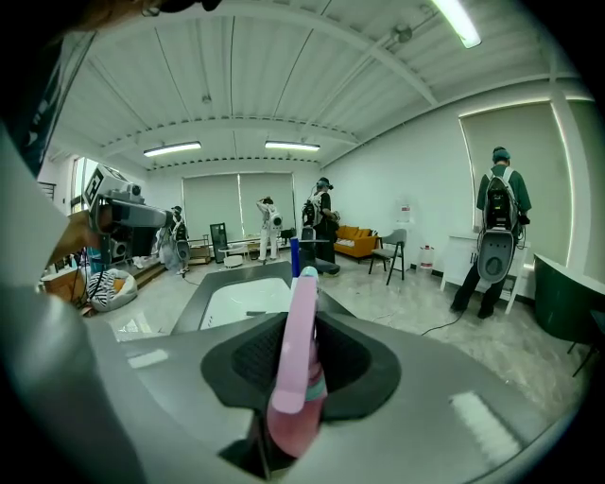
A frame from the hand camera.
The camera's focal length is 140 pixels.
I'd like to know which is nearer the camera: the point at x=363, y=178 or the point at x=296, y=180.
the point at x=363, y=178
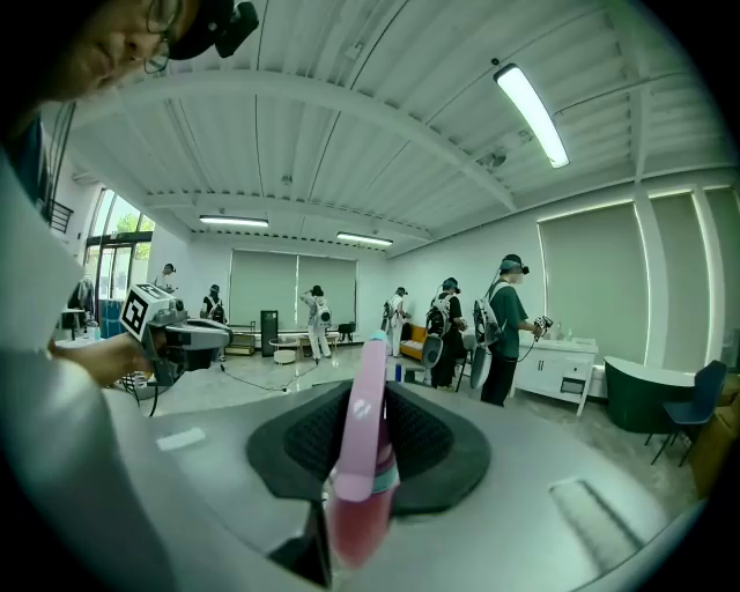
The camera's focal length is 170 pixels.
I'd like to know which is nearer the camera: the point at x=265, y=362 or the point at x=327, y=216.
the point at x=327, y=216
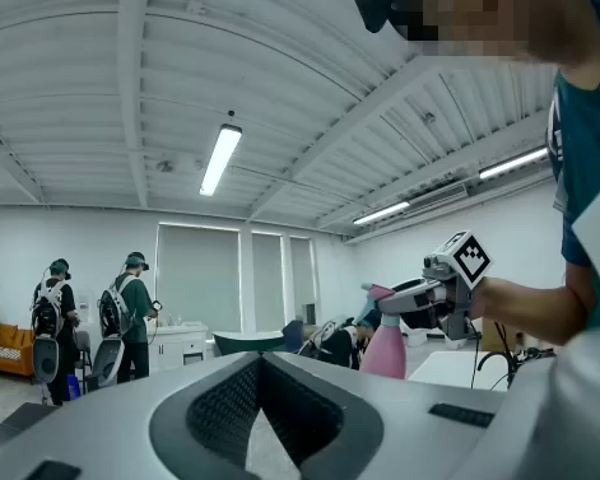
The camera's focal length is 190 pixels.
I'd like to know which is nearer the camera: the point at x=419, y=208 or the point at x=251, y=117.
the point at x=251, y=117
